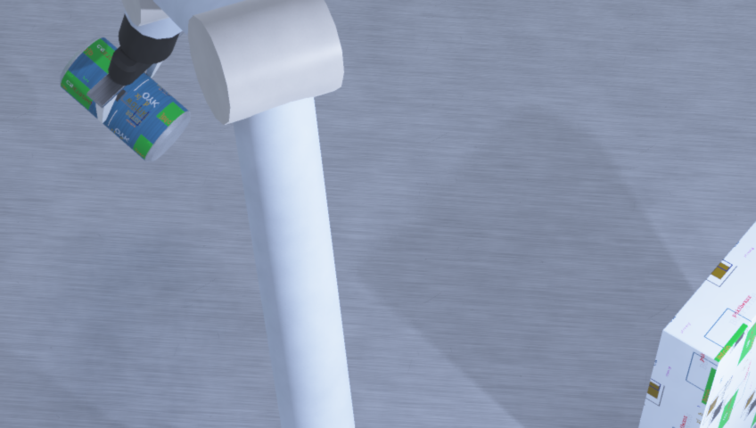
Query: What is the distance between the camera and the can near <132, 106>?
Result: 1.61 metres
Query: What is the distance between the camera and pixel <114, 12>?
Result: 1.99 metres
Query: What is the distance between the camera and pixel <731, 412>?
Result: 1.47 metres
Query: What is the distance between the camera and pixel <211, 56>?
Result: 1.11 metres
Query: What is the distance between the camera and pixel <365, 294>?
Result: 1.70 metres
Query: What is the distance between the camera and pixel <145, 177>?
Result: 1.80 metres
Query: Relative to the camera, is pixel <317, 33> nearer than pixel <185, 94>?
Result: yes
